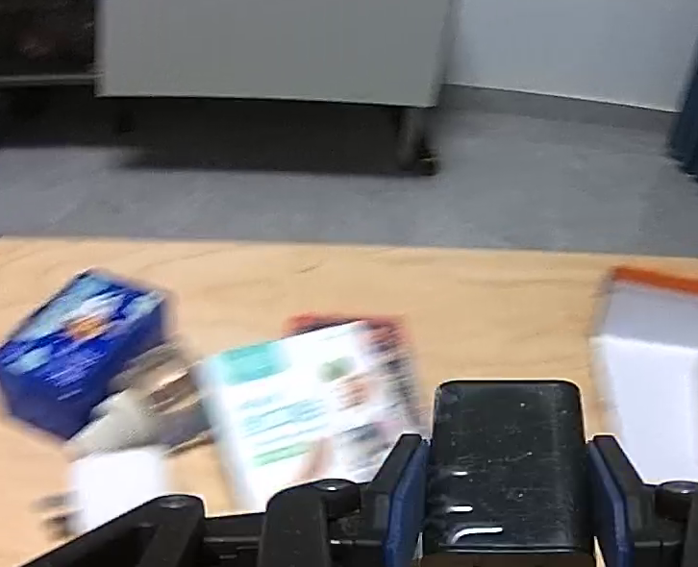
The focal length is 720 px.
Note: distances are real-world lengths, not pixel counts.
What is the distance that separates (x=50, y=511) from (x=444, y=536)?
20.6 centimetres

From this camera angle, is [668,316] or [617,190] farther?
[617,190]

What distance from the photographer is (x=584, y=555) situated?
0.119 m

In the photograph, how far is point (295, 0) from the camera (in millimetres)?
1125

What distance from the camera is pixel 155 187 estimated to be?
130.4 cm

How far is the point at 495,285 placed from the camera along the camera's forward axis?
448 millimetres

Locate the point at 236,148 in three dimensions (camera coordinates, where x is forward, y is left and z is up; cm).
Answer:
(145.3, 23.6, 27.4)

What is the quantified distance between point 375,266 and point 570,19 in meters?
1.445

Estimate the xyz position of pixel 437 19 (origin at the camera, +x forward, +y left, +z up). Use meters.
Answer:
(1.170, -0.139, 0.453)

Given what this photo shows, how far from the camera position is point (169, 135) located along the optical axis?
147.9cm

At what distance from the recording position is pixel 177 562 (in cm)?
8.5

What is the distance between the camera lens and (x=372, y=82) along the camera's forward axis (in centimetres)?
122.9

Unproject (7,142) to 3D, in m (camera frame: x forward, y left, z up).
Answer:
(1.398, 0.747, 0.293)

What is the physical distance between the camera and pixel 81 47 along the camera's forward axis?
1277 mm

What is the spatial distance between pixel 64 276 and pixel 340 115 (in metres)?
1.285

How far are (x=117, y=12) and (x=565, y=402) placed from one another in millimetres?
1144

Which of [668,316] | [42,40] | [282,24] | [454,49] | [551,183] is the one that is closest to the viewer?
[668,316]

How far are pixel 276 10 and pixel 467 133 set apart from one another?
66.8cm

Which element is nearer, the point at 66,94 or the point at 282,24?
the point at 282,24

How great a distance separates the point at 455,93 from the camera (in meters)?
1.757

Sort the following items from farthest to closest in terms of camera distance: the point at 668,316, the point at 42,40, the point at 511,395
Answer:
the point at 42,40 > the point at 668,316 > the point at 511,395

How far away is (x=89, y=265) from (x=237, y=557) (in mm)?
368

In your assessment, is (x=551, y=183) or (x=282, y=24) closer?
(x=282, y=24)
